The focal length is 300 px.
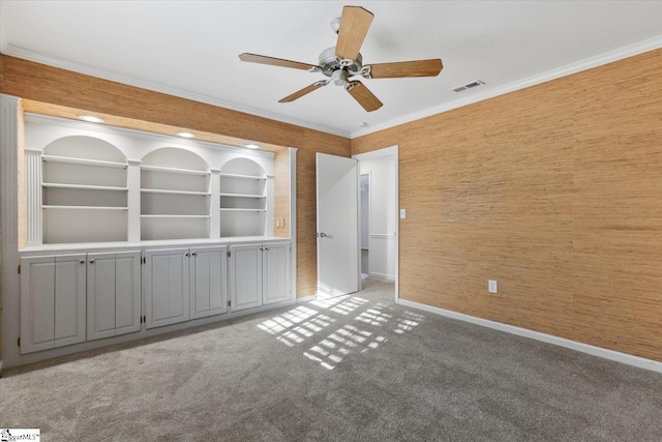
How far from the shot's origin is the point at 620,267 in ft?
8.54

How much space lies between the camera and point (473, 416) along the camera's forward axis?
190 centimetres

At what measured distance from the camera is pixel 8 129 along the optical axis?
2.51 meters

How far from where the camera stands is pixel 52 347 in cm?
269

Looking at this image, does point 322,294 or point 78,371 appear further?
point 322,294

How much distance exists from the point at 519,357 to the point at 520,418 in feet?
3.08

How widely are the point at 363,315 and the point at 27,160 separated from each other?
387cm

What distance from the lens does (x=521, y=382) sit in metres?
2.29

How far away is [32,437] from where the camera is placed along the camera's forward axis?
1727mm

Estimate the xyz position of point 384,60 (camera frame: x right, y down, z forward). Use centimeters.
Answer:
(48, -144, 274)

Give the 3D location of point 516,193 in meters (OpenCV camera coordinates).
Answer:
(1.96, -0.29, 3.21)

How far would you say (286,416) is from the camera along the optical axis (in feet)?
6.27

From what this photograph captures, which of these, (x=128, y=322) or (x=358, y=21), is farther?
(x=128, y=322)

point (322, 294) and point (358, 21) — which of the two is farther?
point (322, 294)

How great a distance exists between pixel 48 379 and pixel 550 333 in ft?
14.4

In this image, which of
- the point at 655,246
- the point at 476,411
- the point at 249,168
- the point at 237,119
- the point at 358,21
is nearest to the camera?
the point at 358,21

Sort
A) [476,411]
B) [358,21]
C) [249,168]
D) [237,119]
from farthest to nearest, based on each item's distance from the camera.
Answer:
[249,168]
[237,119]
[476,411]
[358,21]

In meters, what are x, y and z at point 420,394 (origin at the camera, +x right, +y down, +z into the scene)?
(0.63, 1.22, 2.14)

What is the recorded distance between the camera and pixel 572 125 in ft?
9.32

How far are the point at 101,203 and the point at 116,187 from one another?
0.84 ft

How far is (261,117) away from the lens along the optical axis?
13.2ft

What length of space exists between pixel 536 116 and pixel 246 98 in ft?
10.3

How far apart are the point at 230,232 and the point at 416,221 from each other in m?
2.63
